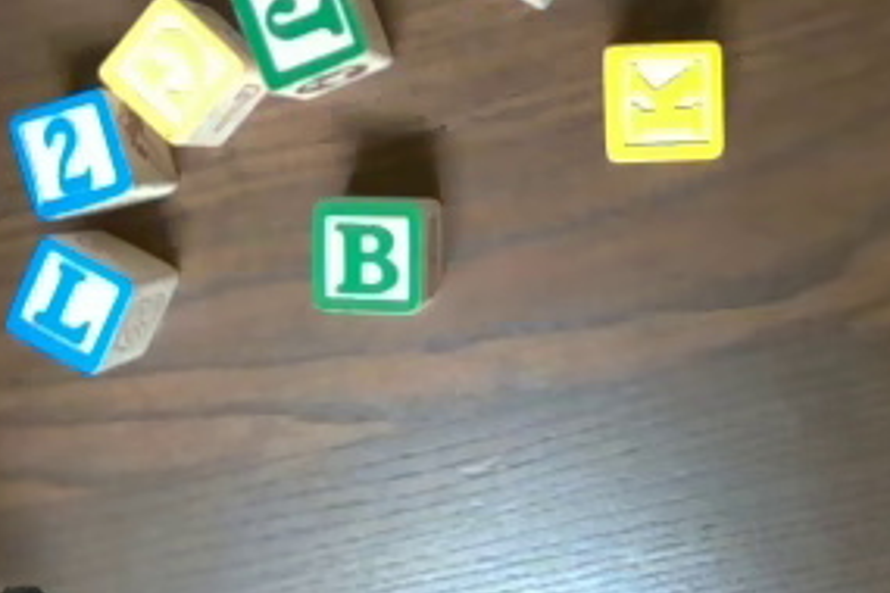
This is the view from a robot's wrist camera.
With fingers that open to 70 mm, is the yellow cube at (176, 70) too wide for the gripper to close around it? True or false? false
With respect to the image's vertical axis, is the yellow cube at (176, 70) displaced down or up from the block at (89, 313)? up
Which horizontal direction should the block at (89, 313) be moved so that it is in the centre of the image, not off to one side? right
